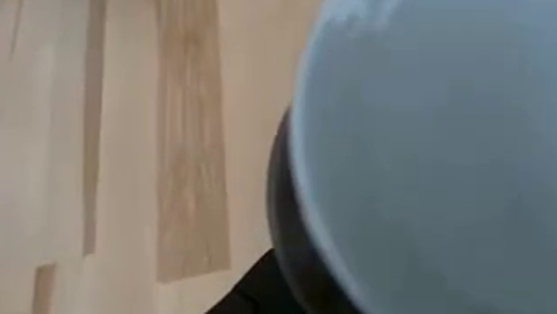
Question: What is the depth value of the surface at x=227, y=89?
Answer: 0.358 m

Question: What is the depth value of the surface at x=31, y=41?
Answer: 0.453 m

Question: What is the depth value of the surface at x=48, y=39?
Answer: 0.445 m

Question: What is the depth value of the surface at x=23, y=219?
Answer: 0.390 m

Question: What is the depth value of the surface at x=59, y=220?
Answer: 0.376 m

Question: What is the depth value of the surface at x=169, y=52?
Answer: 0.390 m

